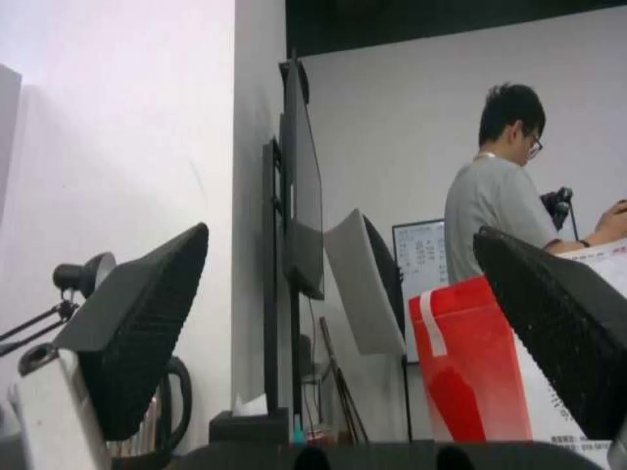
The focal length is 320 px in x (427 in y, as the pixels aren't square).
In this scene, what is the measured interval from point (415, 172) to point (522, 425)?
319.5 cm

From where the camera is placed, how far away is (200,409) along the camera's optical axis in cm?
98.7

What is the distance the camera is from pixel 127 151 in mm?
1186

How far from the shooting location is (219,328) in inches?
40.29

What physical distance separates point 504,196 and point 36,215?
171.1cm

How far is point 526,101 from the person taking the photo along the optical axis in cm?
125.5

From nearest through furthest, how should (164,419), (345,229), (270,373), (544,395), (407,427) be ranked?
(544,395), (164,419), (270,373), (345,229), (407,427)

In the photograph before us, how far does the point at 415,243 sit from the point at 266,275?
2089mm

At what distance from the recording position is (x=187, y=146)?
3.781 ft

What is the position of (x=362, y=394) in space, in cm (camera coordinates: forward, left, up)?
(292.3, -43.6, -108.9)

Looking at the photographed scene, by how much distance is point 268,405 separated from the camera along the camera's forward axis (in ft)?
3.633

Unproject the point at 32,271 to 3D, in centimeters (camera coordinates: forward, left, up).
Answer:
(116.3, 104.3, -9.7)

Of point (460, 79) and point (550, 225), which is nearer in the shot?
point (550, 225)

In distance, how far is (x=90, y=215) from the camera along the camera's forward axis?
1.165 meters

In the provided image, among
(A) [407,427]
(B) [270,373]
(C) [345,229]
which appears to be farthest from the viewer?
(A) [407,427]

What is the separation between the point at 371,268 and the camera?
1.903 metres

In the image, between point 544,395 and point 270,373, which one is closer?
point 544,395

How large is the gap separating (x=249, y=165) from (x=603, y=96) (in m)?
3.761

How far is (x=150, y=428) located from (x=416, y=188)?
2.964 meters

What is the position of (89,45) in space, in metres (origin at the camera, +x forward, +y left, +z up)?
(1.300, 0.931, 0.593)

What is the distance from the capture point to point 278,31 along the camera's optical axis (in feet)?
6.456

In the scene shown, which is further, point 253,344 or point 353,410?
point 353,410

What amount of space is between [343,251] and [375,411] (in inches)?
56.11
